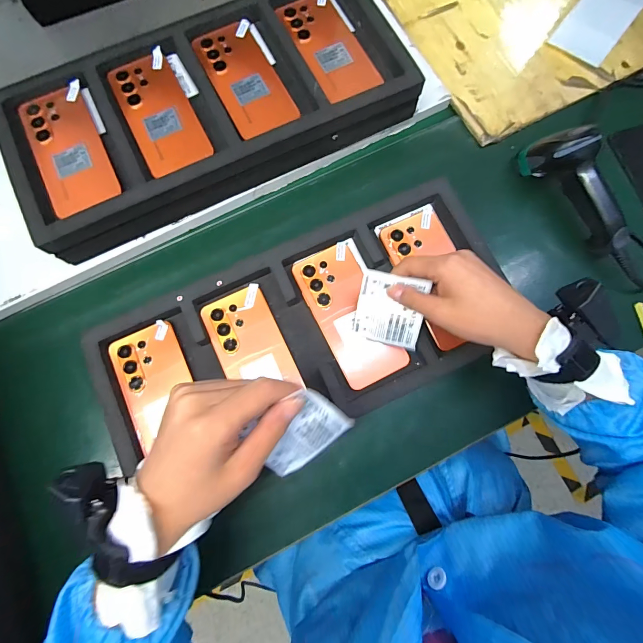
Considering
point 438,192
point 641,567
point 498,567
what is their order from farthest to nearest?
point 438,192 → point 498,567 → point 641,567

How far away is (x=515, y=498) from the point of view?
48.4cm

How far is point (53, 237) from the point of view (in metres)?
0.358

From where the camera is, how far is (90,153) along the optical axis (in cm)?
39.5

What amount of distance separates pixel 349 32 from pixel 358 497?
1.897ft

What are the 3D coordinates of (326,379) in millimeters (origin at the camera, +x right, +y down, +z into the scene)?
(5, 66, 378)

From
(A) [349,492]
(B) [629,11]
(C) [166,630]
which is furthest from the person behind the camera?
(B) [629,11]

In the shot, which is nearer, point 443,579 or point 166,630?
point 166,630

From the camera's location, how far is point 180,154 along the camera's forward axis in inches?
15.59

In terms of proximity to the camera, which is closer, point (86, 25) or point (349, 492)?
point (349, 492)

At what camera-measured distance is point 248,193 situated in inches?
17.67

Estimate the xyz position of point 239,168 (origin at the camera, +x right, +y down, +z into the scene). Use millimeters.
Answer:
(-98, -183, 402)

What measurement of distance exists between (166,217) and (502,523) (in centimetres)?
50.9

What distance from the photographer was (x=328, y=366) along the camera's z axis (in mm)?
389

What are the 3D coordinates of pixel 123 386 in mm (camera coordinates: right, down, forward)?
(-226, 73, 383)

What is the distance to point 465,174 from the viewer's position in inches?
18.33

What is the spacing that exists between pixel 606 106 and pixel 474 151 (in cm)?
20.5

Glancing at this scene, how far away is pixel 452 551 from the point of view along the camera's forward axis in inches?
13.55

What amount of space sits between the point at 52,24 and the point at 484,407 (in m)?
0.805

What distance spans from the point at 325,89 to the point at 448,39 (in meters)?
0.244

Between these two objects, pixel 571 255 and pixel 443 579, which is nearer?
pixel 443 579

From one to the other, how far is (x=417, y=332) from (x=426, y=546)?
9.03 inches

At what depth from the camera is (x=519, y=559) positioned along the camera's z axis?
0.309 m
